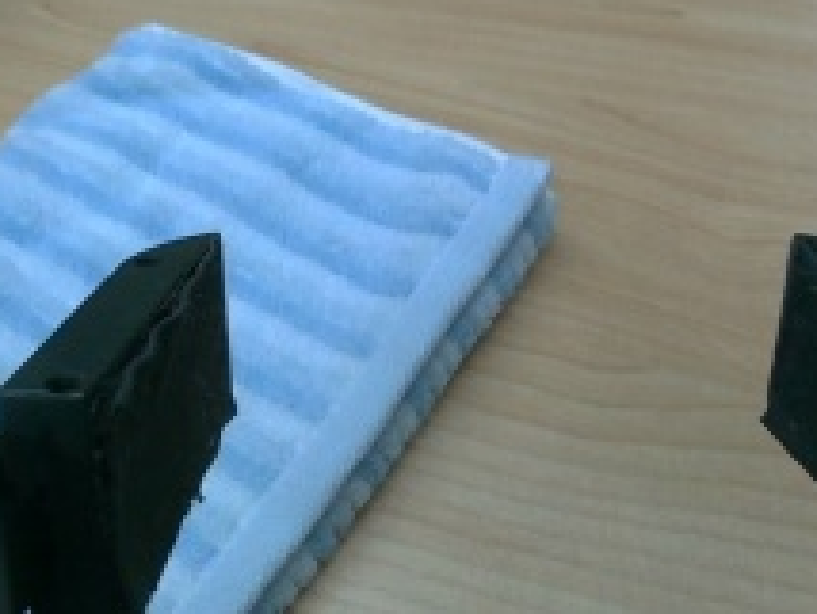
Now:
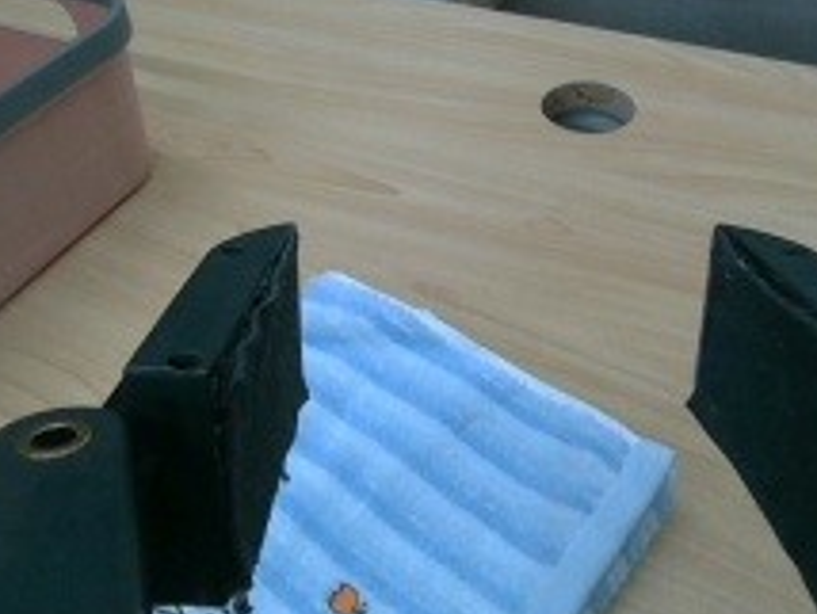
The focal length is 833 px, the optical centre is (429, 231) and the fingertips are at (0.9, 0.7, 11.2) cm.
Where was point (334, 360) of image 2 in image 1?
[145, 113]
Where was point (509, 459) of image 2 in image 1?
[357, 198]
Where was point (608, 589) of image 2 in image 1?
[476, 320]
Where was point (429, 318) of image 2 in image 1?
[260, 59]
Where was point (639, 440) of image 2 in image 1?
[508, 157]
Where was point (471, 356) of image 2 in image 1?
[310, 95]
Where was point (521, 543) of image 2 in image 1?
[369, 282]
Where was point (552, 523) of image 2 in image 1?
[406, 255]
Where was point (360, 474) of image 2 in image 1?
[173, 227]
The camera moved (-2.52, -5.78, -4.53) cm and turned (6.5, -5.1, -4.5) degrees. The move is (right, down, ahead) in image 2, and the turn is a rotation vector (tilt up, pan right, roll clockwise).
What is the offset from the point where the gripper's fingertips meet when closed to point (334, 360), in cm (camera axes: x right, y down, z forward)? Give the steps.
In image 1: (145, 113)
Lens distortion: small
Corrected for the turn = (145, 113) rotated by (-6.5, 5.1, 4.5) degrees = (234, 192)
Parallax in y = 192 - 360 = -168 px
Pixels from centre = 192 - 231 = -39 px
Depth = (focal length * move down - pixels from centre * move ahead) / parallax = (833 * (-5.78) - (-39) * (-4.53)) / (-168) = (-4814.74 - 176.67) / (-168) = -4991.41 / (-168) = 29.7 cm
Right of the camera = (x - centre x) * depth / focal length = (334 - 429) * 29.7 / 833 = -3.4 cm
Down from the camera = (y - centre y) * depth / focal length = (360 - 231) * 29.7 / 833 = 4.6 cm
Offset = (right, down, depth) - fingertips = (-3.4, 4.6, 29.7) - (0.9, 0.7, 11.2) = (-4.3, 3.9, 18.5) cm
Would the fingertips close on that exact spot? no
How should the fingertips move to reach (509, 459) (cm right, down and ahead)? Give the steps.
In image 1: (357, 198)
Lens distortion: small
Corrected for the turn = (357, 198) rotated by (-6.5, 5.1, 4.5) degrees = (430, 290)
Parallax in y = 290 - 459 = -169 px
Pixels from centre = 290 - 231 = 59 px
Depth = (focal length * move down - pixels from centre * move ahead) / parallax = (833 * (-5.78) - 59 * (-4.53)) / (-169) = (-4814.74 - (-267.27)) / (-169) = -4547.47 / (-169) = 26.9 cm
Right of the camera = (x - centre x) * depth / focal length = (509 - 429) * 26.9 / 833 = 2.6 cm
Down from the camera = (y - centre y) * depth / focal length = (459 - 231) * 26.9 / 833 = 7.4 cm
Offset = (right, down, depth) - fingertips = (2.6, 7.4, 26.9) - (0.9, 0.7, 11.2) = (1.7, 6.7, 15.7) cm
Would the fingertips close on that exact spot? no
